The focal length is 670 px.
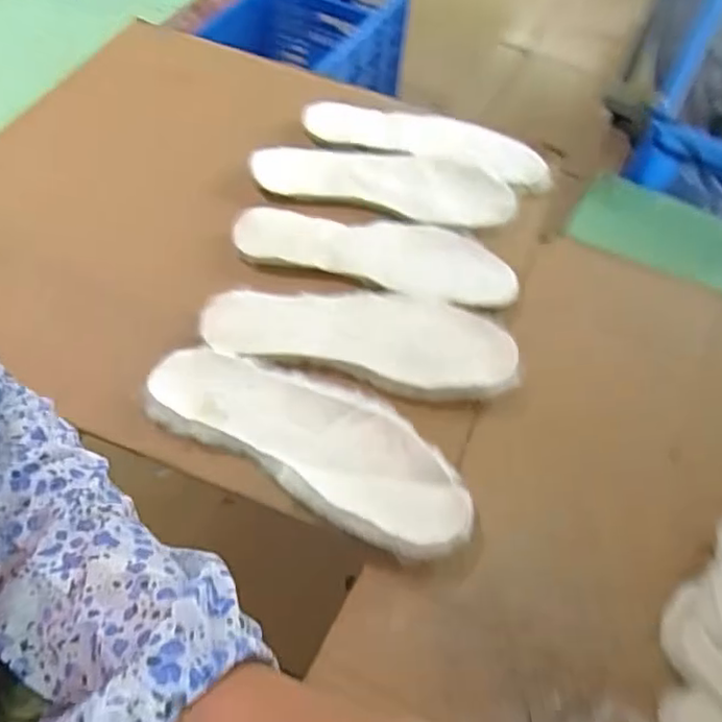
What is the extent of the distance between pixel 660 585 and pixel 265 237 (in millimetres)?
465

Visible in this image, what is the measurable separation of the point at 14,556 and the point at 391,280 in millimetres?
448

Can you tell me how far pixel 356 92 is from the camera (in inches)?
32.51

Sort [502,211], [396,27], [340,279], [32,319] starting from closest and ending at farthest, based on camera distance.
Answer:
1. [32,319]
2. [340,279]
3. [502,211]
4. [396,27]

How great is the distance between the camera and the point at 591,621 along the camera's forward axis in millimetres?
492

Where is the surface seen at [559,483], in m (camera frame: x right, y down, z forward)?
(0.165, 0.102, 0.555)

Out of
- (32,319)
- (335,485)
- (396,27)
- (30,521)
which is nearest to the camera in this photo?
(30,521)

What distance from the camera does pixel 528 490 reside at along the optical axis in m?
0.553

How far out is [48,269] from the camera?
604mm

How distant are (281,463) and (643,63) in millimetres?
1674

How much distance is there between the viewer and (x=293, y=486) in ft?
1.693

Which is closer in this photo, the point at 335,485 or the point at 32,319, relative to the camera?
the point at 335,485

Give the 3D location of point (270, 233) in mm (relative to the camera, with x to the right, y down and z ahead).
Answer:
(-91, -128, 670)

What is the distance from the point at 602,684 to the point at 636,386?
10.16 inches

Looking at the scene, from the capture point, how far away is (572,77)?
1.913 meters

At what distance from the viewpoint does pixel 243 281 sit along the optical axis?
2.100 feet

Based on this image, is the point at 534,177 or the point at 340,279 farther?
the point at 534,177

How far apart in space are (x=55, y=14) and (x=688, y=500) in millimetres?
979

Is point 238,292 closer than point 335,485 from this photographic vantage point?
No

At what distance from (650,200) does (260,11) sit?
134.1 centimetres

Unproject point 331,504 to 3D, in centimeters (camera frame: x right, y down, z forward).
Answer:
(-2.2, 10.8, 50.2)

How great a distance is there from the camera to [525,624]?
48.9 centimetres

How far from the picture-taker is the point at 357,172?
734 millimetres
